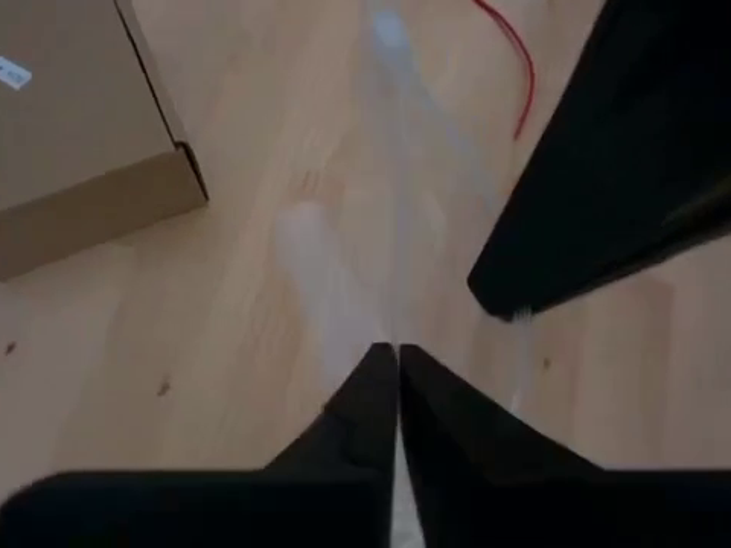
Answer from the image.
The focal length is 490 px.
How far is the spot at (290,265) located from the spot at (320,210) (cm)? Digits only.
3.3

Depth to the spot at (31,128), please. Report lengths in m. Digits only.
0.189

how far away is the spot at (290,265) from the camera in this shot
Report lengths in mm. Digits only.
236

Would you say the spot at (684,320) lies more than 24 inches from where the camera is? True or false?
false

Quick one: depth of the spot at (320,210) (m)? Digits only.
0.246

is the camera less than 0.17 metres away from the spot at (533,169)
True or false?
true

